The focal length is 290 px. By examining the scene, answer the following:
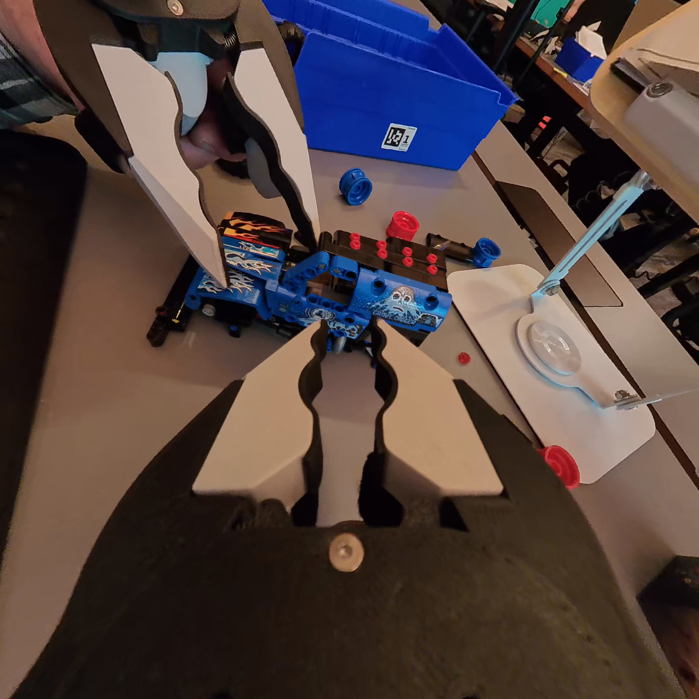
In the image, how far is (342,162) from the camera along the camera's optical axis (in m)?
0.366

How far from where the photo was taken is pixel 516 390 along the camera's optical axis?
0.866 feet

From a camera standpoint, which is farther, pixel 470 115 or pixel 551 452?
pixel 470 115

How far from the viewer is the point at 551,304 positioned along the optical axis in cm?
34.3

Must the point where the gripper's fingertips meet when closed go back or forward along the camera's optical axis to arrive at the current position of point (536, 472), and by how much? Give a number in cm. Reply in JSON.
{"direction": "back", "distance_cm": 8.6}

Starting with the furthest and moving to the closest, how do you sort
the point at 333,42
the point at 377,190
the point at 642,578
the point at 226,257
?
the point at 377,190 → the point at 333,42 → the point at 642,578 → the point at 226,257

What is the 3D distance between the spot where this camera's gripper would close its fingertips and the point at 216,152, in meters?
0.148

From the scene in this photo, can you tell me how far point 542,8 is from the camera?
1644mm

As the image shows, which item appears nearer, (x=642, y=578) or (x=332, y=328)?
(x=332, y=328)

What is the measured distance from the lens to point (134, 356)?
0.182m

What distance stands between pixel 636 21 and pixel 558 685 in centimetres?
236.6

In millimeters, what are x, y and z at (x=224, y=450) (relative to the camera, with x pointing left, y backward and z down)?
(30, -71, 24)

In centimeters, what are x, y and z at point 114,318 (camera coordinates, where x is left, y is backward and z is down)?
(15.1, -18.9, -2.0)

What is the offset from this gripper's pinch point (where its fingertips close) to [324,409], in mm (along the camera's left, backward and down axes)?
(18, -52, 57)

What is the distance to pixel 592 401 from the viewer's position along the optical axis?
0.288 m

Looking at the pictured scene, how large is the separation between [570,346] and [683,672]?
0.241 meters

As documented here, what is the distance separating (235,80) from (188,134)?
5.8 cm

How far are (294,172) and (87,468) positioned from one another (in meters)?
0.190

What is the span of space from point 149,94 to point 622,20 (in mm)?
2672

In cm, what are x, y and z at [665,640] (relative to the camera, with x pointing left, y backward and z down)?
(-20.7, -19.3, 19.1)

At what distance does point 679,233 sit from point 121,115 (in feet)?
7.081

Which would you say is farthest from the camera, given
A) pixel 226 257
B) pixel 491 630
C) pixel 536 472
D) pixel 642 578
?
pixel 642 578

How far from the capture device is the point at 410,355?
0.105 meters

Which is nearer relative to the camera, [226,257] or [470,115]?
[226,257]

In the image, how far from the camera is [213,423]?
0.078 meters

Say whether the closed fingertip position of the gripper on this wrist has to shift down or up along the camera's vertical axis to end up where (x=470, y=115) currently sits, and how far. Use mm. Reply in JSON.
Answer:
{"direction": "up", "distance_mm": 281}

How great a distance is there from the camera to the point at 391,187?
37.2 centimetres
